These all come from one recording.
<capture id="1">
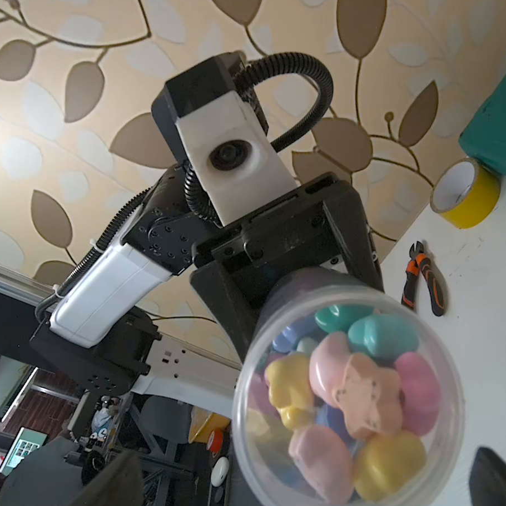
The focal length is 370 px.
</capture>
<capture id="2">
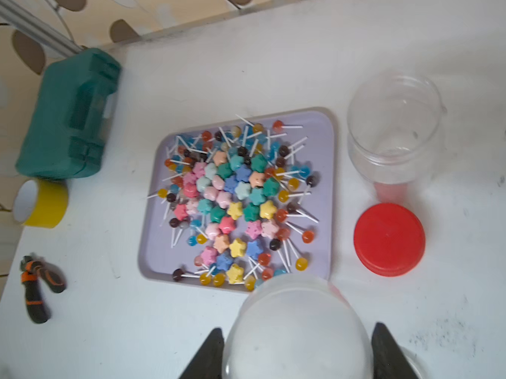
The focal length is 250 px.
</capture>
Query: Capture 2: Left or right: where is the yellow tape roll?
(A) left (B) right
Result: (A) left
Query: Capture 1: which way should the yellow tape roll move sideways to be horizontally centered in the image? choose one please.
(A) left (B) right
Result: (A) left
